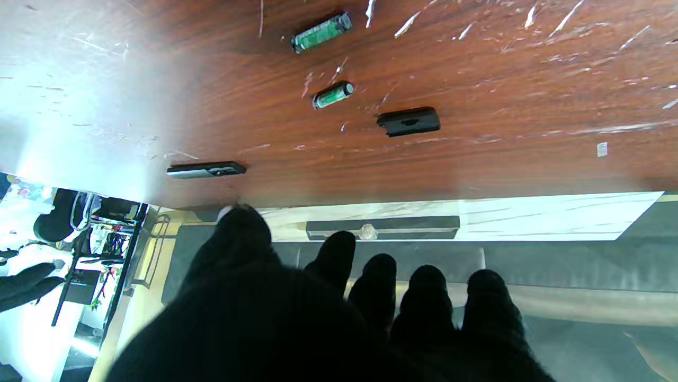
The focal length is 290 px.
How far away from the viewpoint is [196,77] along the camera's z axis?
235 mm

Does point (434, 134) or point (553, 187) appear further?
point (553, 187)

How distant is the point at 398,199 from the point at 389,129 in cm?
23.9

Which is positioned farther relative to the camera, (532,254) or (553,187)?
(532,254)

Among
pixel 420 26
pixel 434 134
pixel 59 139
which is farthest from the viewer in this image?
pixel 59 139

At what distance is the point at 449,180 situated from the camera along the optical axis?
41.0 cm

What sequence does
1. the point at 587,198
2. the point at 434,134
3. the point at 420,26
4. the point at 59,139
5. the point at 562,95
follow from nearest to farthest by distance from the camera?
the point at 420,26
the point at 562,95
the point at 434,134
the point at 59,139
the point at 587,198

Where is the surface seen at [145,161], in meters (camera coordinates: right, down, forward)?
(-0.286, -0.041, 0.422)

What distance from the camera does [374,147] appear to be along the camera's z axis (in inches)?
12.92

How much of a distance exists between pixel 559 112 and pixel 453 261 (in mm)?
389

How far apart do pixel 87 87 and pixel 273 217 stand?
1.526 feet

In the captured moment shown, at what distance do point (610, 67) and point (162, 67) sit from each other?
325mm

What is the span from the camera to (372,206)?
558 mm

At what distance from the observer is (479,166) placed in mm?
361

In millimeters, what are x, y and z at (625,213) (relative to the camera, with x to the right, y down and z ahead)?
(461, 39, 461)

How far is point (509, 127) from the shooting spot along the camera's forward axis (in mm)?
274

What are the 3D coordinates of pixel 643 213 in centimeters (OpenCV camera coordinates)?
(48.2, 3.9, 45.1)

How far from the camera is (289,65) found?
21.5cm

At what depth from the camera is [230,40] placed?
196mm

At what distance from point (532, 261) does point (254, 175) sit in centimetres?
49.6

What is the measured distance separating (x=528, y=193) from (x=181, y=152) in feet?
1.667

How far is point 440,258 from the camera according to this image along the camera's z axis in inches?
23.04

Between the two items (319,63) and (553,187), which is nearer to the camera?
(319,63)
